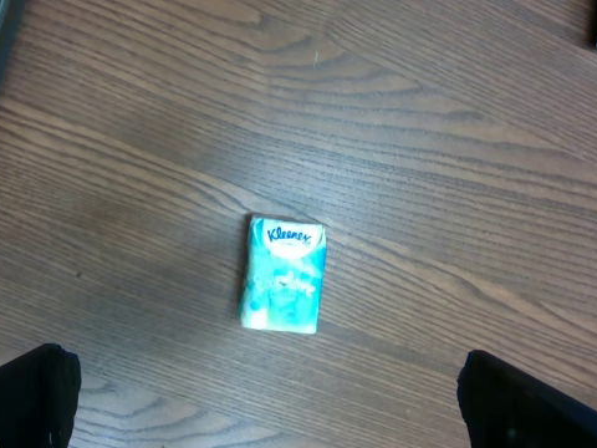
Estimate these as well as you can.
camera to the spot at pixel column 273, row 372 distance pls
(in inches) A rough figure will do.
Approximately 12 inches.

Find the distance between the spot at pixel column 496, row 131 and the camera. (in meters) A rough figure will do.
Approximately 0.33 meters.

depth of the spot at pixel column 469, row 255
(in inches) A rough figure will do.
Approximately 13 inches.

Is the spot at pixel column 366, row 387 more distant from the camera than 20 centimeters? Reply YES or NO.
YES.

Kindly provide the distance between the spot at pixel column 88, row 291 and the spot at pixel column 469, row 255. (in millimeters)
Approximately 286 millimeters.

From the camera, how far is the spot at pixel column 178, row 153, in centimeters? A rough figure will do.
Approximately 28 centimeters.

